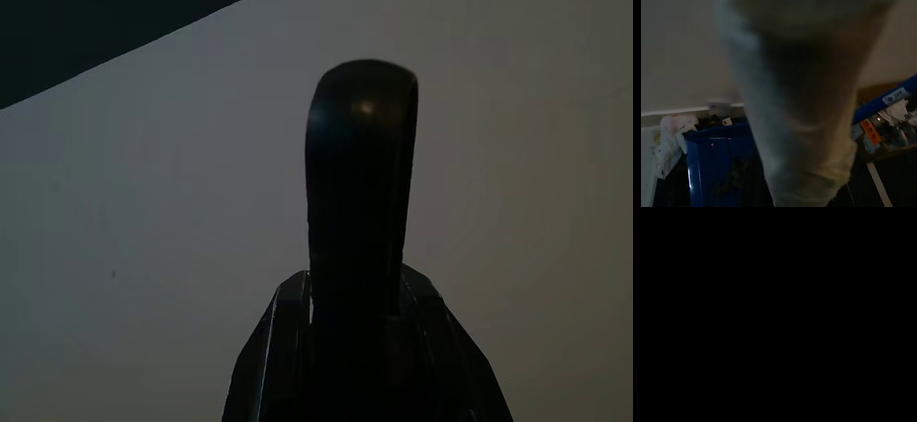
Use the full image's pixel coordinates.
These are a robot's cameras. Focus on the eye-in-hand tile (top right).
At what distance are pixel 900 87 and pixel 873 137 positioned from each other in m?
0.533

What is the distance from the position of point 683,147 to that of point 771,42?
74.1cm

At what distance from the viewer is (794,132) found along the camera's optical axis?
0.053 m

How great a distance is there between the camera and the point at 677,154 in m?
0.687

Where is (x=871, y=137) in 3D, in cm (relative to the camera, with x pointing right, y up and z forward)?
(31.8, -11.7, 69.4)

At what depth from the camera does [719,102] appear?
734 mm

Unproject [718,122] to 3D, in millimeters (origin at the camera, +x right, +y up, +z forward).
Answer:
(-221, -68, 732)

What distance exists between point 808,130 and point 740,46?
28 millimetres

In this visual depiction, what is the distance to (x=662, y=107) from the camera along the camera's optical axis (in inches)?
27.58

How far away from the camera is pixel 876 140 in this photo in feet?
2.199

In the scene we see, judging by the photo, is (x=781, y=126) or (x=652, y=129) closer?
(x=781, y=126)

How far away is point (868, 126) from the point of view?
0.695 metres

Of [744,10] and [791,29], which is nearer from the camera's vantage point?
[791,29]

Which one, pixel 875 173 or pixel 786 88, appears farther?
pixel 875 173

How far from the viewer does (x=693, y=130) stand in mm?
720

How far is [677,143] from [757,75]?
74.6 cm

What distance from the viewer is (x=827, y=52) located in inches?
1.72
